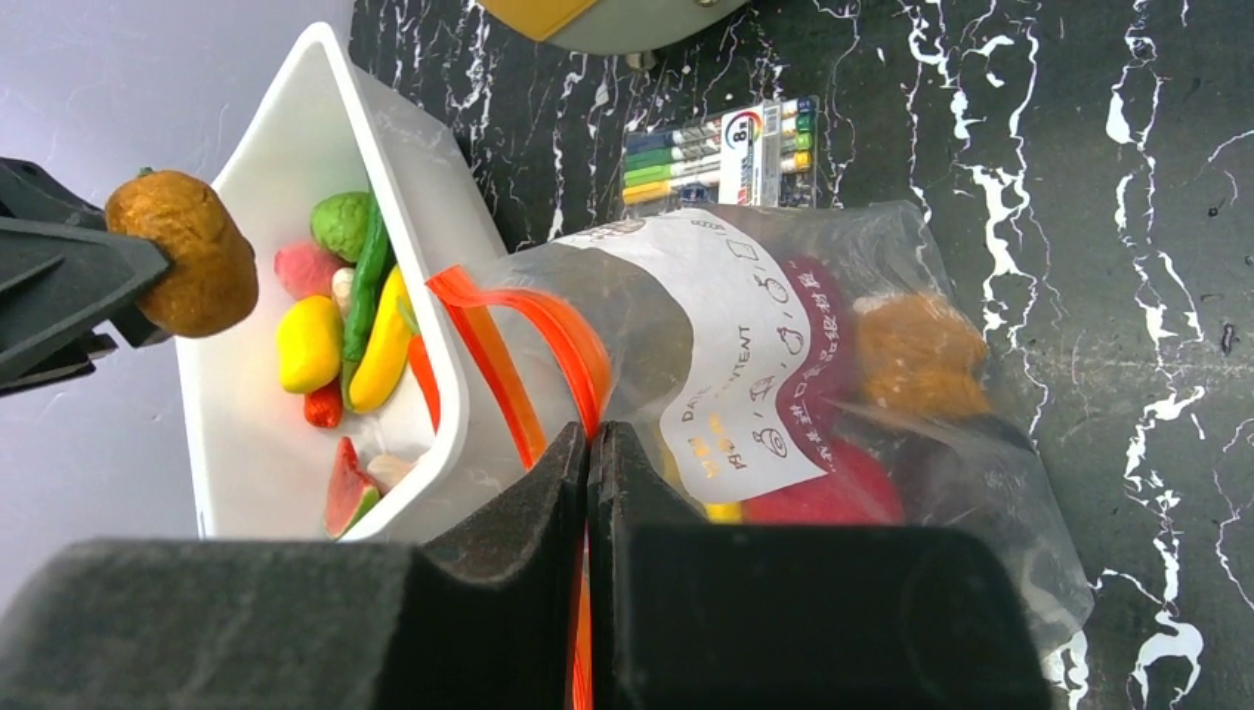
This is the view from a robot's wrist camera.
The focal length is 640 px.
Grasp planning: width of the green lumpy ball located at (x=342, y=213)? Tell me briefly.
Roughly 54 millimetres.

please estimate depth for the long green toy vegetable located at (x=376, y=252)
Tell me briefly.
Approximately 610 millimetres.

